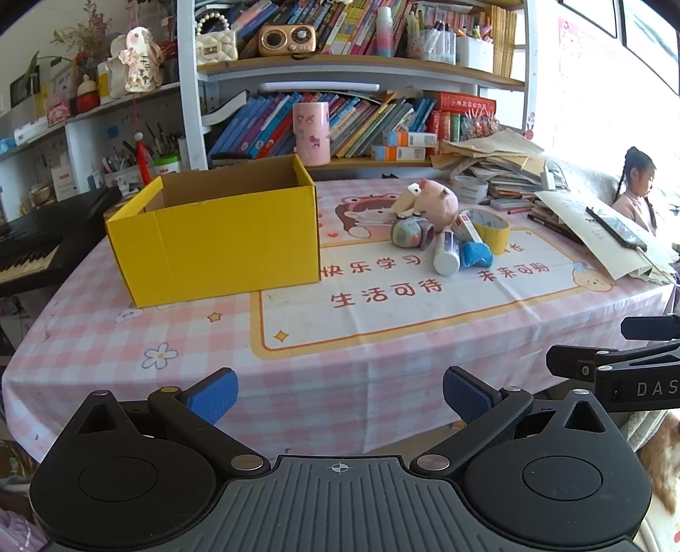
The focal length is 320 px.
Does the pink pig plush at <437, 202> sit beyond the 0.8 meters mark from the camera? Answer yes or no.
no
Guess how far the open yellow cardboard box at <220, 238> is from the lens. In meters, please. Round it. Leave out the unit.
0.31
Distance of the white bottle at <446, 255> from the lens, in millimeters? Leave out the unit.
372
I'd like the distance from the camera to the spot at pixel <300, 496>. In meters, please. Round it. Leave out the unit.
0.05
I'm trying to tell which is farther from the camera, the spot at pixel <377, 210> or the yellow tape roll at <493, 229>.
spot at pixel <377, 210>
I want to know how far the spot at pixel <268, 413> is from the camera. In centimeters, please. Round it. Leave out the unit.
29
